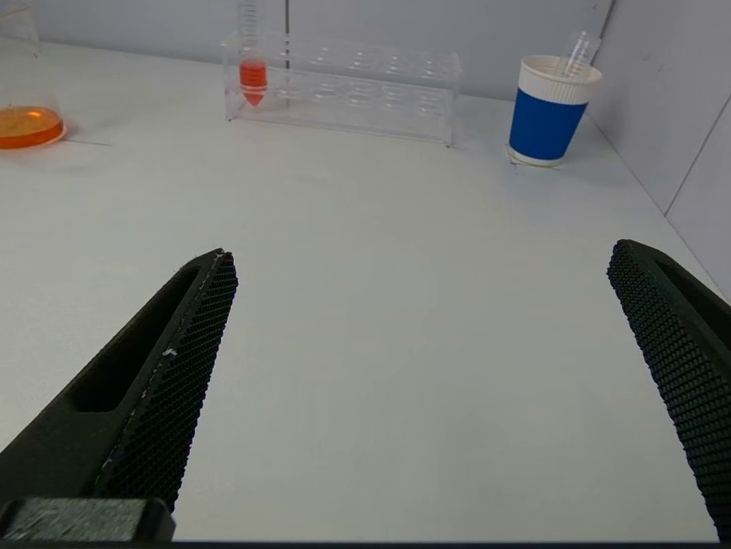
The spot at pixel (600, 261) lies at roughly 37.6 cm from the camera.
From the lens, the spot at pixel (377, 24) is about 63.0 cm away.
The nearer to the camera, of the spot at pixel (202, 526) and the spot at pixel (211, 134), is the spot at pixel (202, 526).
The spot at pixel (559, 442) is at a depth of 24.6 cm.
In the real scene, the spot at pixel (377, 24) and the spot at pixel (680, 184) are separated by 40.8 cm, point to point.
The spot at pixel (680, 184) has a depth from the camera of 42.7 cm.
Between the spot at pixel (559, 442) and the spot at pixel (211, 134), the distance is 41.2 cm.
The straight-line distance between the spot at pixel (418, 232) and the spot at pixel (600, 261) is 14.2 cm.
